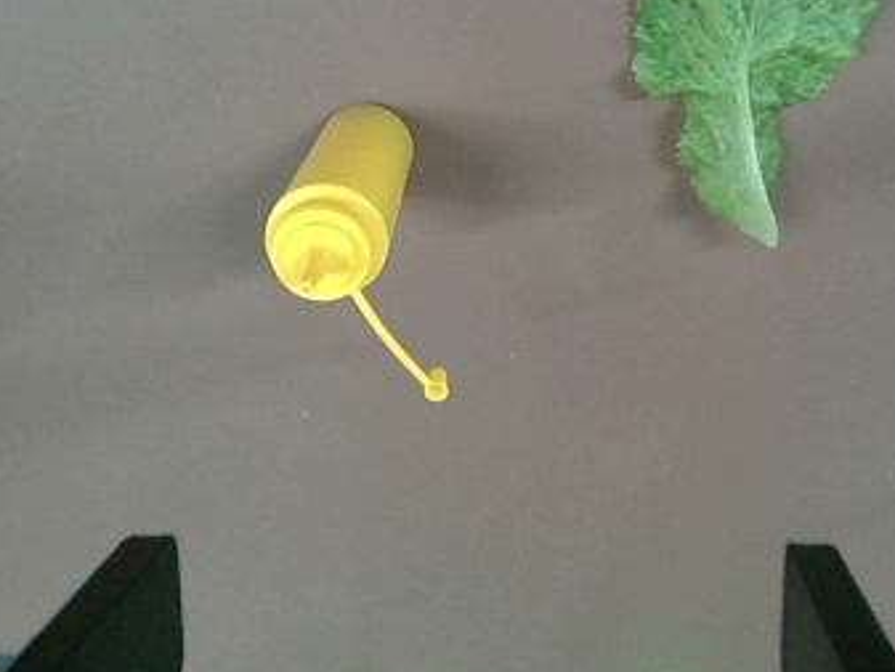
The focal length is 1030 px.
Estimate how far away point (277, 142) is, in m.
0.526
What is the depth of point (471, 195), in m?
0.542
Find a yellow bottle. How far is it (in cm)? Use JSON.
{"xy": [335, 213], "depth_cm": 38.7}
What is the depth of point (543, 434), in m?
0.594
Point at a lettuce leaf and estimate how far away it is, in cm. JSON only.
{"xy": [755, 3], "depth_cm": 49.7}
